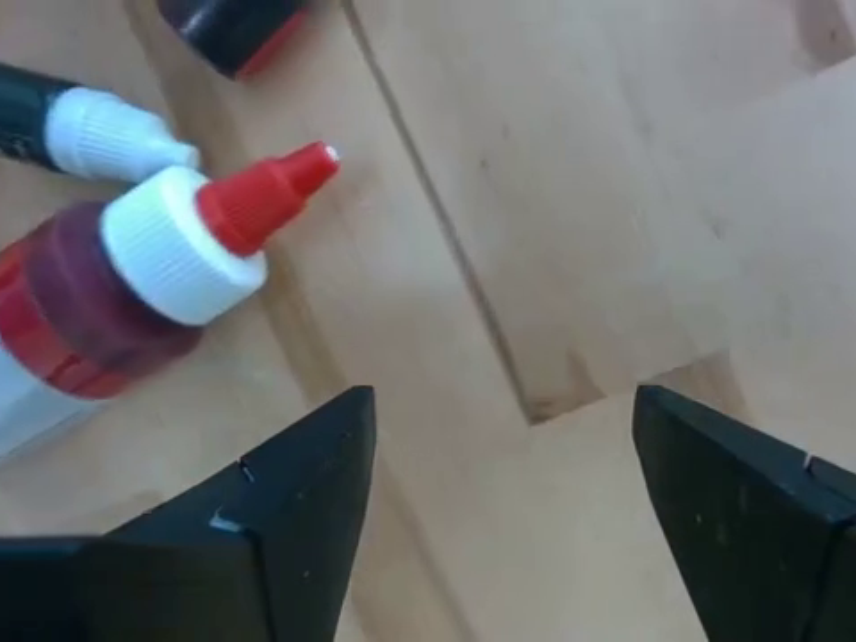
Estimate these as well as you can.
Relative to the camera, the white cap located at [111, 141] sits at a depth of 11 cm.
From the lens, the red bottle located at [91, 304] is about 10 cm away.
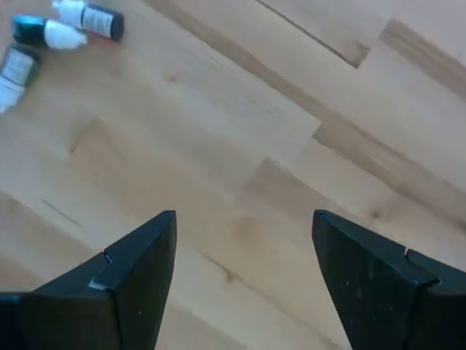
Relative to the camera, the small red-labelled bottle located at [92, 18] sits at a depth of 21 cm.
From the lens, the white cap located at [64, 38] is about 21 cm away.
